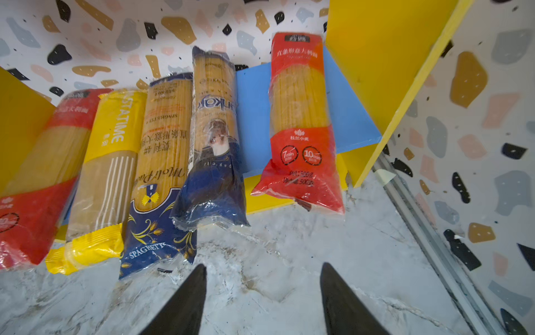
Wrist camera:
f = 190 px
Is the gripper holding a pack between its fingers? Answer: No, there is nothing between the gripper's fingers.
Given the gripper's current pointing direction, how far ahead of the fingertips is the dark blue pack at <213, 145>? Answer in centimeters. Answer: That'd be 14.5 centimeters.
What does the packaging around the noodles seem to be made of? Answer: It seems to be made of thin, shiny plastic.
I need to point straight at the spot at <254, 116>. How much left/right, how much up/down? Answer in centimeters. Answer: Shift 1.1 centimeters left and 2.3 centimeters up.
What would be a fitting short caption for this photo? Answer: Packs of noodles and pasta lined up
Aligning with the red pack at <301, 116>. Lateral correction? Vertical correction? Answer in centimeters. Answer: You'd go 4.6 centimeters right and 3.8 centimeters up.
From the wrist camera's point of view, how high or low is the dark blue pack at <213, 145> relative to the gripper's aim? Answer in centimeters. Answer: 0.9 centimeters up in the wrist view.
